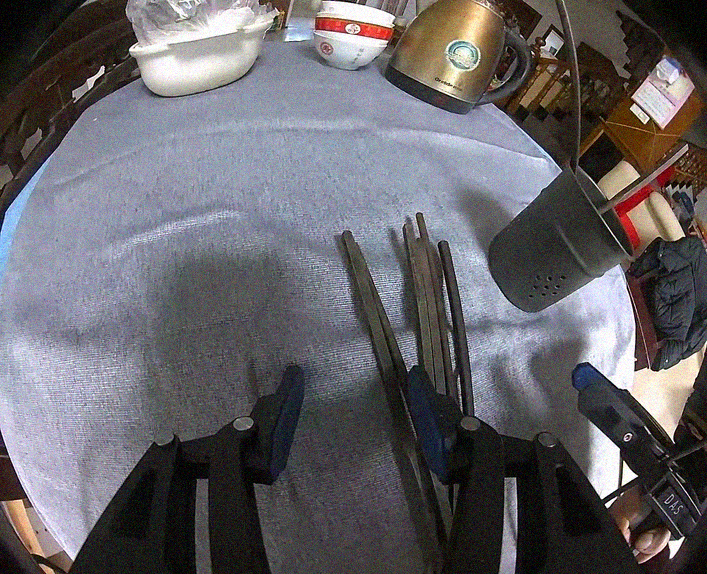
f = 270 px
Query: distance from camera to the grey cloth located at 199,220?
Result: 146 mm.
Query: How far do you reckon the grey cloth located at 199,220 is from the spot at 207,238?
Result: 17 mm.
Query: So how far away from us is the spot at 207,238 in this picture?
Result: 144 mm.
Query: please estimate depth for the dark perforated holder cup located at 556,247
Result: 135 mm.
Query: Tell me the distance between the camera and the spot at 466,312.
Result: 170 mm.
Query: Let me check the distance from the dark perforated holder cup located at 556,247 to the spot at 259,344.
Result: 186 mm.
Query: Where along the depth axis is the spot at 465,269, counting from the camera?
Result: 185 mm.
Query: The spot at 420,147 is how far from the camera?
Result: 239 mm.
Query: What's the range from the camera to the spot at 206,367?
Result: 117 mm.
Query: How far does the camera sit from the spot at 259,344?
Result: 129 mm.
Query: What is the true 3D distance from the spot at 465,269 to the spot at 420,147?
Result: 146 mm.
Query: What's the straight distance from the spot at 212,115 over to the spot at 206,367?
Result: 239 mm.
